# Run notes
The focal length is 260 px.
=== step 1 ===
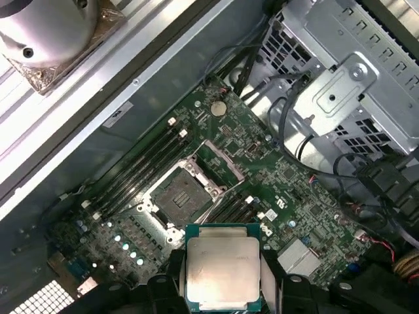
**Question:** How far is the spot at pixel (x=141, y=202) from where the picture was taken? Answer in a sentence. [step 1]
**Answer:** It's 32.9 centimeters away.

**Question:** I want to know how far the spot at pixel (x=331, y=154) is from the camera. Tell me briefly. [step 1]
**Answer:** 34.8 centimeters.

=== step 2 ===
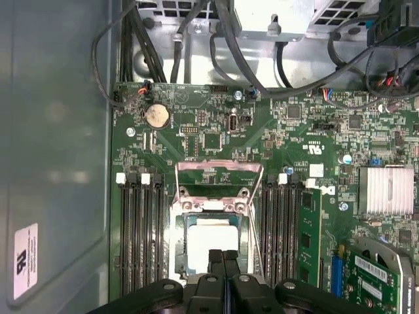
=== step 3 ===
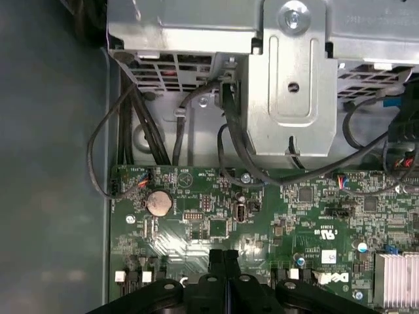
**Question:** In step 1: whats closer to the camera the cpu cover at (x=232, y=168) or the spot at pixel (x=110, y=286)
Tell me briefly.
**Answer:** Looks like the spot at pixel (x=110, y=286).

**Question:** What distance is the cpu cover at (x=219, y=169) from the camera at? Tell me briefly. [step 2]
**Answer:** Roughly 22.7 centimeters from the viewpoint.

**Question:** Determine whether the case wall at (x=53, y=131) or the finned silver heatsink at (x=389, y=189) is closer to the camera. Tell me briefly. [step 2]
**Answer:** The case wall, by the look of it.

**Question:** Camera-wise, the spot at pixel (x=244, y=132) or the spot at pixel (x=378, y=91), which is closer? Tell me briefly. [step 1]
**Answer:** the spot at pixel (x=378, y=91)

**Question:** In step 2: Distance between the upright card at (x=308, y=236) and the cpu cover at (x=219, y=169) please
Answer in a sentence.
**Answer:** They're about 9.3 centimeters apart.

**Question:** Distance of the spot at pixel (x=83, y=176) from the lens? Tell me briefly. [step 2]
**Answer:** Estimated at 17.8 centimeters.

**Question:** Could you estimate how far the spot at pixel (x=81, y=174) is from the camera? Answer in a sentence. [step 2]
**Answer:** It's 17.6 centimeters away.

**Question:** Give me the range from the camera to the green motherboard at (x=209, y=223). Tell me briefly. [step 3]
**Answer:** 21.6 centimeters or so.

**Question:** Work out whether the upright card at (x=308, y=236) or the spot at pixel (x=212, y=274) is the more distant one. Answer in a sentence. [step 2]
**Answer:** That would be the upright card at (x=308, y=236).

